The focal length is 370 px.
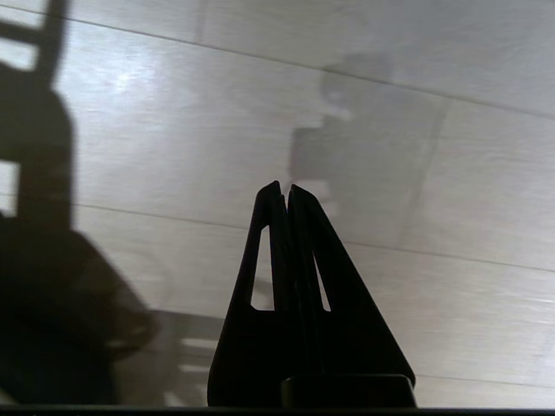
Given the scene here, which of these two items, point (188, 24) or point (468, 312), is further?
point (468, 312)

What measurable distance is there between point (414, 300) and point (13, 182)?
503mm

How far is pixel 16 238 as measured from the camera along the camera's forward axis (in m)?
0.414

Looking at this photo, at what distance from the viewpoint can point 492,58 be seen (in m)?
0.406

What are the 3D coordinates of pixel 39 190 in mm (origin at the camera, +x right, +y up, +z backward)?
(-268, 20, -402)

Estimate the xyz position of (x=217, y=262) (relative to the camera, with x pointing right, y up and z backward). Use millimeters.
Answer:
(-74, -66, -448)

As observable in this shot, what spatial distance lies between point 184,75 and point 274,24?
10.4cm

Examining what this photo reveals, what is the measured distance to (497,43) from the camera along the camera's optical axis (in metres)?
0.402

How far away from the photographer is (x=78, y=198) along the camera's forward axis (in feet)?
1.340

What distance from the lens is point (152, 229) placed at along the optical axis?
42.8 centimetres

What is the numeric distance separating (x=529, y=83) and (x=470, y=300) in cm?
27.2

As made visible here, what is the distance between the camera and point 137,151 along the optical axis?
0.399 meters

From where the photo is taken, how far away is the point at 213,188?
42.0 cm

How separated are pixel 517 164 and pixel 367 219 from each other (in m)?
0.185

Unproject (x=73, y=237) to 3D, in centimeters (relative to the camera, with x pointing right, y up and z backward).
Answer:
(-23.9, -3.4, -42.1)

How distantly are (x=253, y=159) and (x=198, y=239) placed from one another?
0.116 meters

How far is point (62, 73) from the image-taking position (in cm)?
36.8

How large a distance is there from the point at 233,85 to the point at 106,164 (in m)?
0.164

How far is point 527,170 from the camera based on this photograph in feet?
1.482
